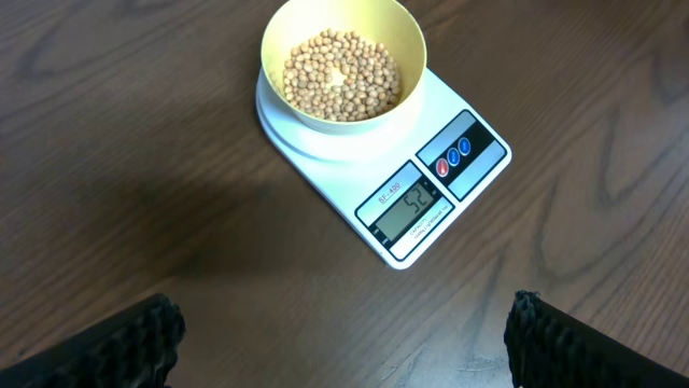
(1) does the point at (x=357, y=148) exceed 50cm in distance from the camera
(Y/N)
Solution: N.
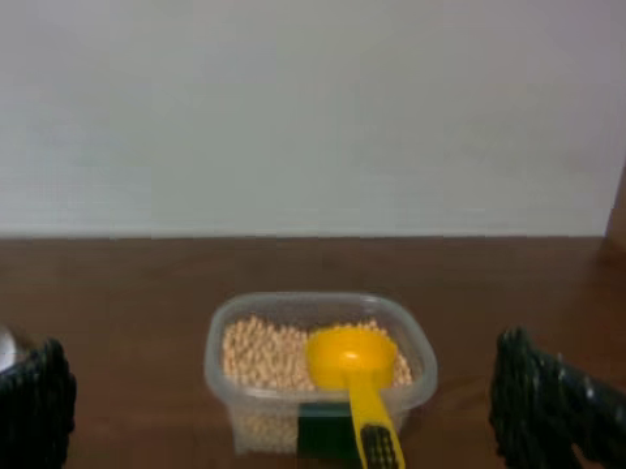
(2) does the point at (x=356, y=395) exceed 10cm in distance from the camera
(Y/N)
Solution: Y.
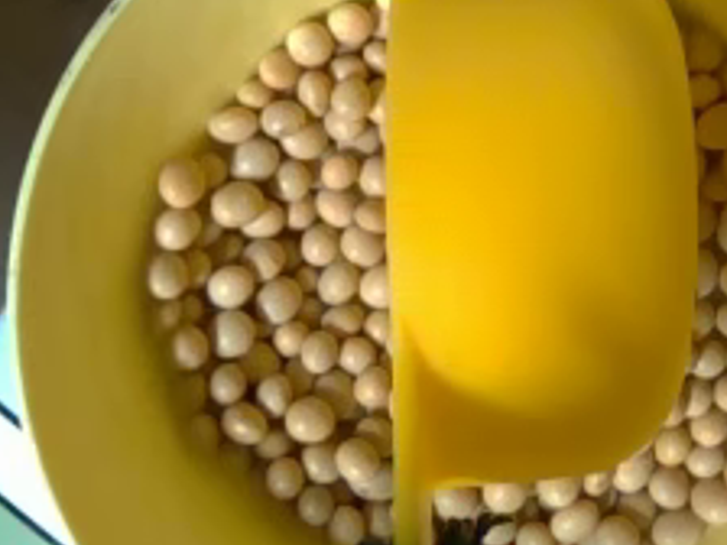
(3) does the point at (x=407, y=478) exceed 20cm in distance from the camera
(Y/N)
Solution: N.
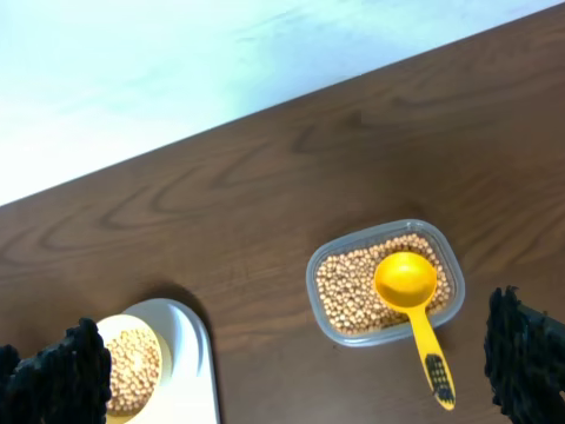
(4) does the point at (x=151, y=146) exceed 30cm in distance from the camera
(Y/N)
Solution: Y.
